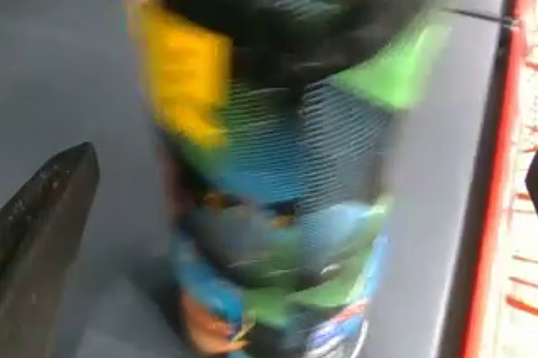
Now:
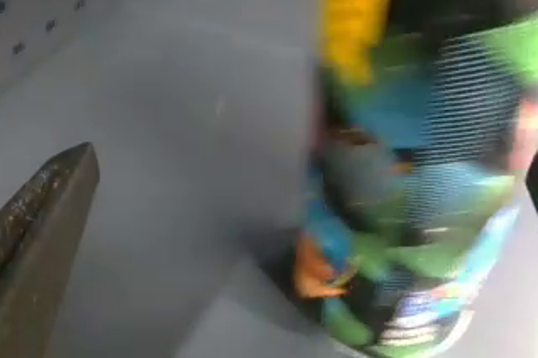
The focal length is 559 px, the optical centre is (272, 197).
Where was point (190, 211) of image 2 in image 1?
hidden
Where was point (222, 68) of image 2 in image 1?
[98, 84]
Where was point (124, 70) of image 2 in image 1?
out of view
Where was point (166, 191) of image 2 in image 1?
hidden
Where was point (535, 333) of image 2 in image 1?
[417, 351]
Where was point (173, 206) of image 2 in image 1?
hidden
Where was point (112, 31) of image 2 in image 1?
out of view
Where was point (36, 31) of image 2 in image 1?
out of view
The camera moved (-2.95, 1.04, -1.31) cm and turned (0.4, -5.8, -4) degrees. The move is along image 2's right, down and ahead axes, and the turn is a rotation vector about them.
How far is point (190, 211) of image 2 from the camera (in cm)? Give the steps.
Same point in image 1: hidden, so can't triangulate
Depth ≈ 24.5 cm
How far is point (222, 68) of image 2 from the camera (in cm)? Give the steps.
Same point in image 1: (98, 84)
Lens distortion: small
With the camera's turn undone = (98, 84) rotated by (-0.4, 5.8, 4) degrees = (166, 81)
Parallax in x = 166 - 222 = -56 px
Pixels from centre = 166 - 272 = -106 px
Depth = (focal length * move right - pixels from centre * move ahead) / parallax = (559 * (-2.95) - (-106) * (-1.31)) / (-56) = (-1649.05 - 138.86) / (-56) = -1787.91 / (-56) = 31.9 cm
